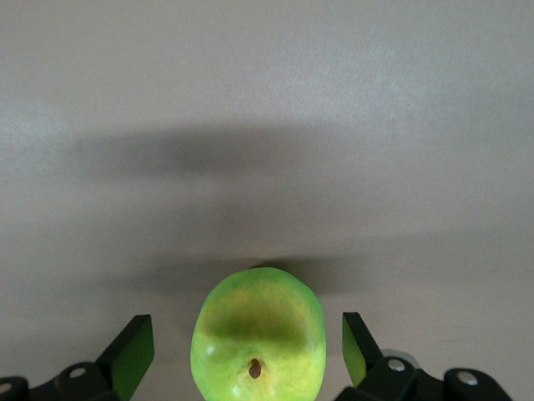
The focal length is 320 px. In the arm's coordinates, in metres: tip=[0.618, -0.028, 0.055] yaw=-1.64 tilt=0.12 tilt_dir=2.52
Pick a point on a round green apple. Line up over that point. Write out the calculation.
Round green apple: at (259, 344)
Going straight down, the gripper lands at: (247, 319)
Gap right in the picture ≈ 0.007 m
Gap up in the picture ≈ -0.010 m
Picture right, in the arm's axes = (cos(yaw), sin(yaw)) = (cos(-1.64), sin(-1.64)) = (-0.069, -0.998)
Picture up, in the arm's axes = (-sin(yaw), cos(yaw)) = (0.998, -0.069)
Move = gap right × picture right + gap up × picture up = 0.007 × (-0.069, -0.998) + (-0.010) × (0.998, -0.069) = (-0.010, -0.006) m
Target = tip + move = (0.618, -0.028) + (-0.010, -0.006) = (0.608, -0.034) m
Distance to move = √((-0.010)² + (-0.006)²) = 0.012 m
Lined up to begin with (within 0.02 m)? 0.012 < 0.02, so yes
